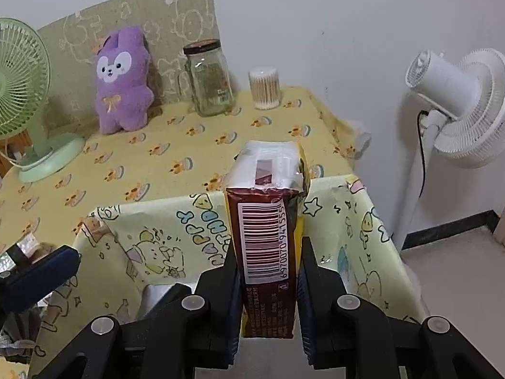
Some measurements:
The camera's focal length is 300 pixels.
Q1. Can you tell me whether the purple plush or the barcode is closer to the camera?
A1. The barcode.

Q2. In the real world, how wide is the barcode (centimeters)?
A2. 1.5 cm.

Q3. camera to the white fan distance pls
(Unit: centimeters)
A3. 50.3 cm.

